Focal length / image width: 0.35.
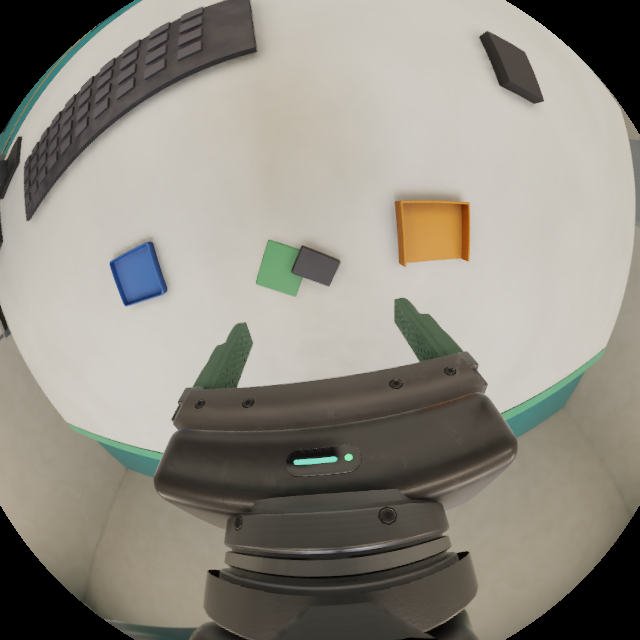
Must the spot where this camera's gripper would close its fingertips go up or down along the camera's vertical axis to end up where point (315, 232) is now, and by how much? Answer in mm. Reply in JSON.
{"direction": "up", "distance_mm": 104}

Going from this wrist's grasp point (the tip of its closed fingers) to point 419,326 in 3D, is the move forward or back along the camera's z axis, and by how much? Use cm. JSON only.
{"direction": "back", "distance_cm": 4.5}

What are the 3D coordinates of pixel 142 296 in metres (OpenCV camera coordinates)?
(-0.276, -0.037, 0.268)

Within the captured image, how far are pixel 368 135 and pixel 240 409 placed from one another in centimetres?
28.5

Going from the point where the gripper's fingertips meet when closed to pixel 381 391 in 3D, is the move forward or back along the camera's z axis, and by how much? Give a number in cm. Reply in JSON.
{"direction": "back", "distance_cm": 9.7}

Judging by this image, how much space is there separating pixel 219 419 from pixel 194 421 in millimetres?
10

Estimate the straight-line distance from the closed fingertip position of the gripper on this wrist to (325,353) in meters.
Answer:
0.171

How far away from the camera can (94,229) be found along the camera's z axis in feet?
0.686

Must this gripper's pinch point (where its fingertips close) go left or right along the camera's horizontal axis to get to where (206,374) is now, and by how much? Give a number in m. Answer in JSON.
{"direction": "left", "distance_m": 0.062}

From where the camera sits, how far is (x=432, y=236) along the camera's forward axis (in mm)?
247

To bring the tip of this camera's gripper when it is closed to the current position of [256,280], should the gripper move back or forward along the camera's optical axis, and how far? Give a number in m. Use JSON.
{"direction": "forward", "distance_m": 0.104}

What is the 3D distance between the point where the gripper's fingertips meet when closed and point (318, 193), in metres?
0.158

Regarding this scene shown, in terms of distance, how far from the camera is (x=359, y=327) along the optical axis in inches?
12.15

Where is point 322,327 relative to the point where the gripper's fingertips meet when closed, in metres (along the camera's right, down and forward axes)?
(0.003, 0.009, 0.143)

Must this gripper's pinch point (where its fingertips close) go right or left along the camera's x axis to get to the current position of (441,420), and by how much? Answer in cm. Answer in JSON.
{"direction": "right", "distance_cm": 3.3}

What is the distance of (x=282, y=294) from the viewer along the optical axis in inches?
11.11

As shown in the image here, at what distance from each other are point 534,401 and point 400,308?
31.29 inches

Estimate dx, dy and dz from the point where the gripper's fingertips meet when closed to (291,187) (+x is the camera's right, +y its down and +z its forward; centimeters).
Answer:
(-3.3, -15.2, 5.7)

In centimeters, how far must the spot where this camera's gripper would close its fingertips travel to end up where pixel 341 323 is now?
14.4

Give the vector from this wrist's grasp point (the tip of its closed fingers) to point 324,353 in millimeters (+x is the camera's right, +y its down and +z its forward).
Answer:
(6, 48, 163)
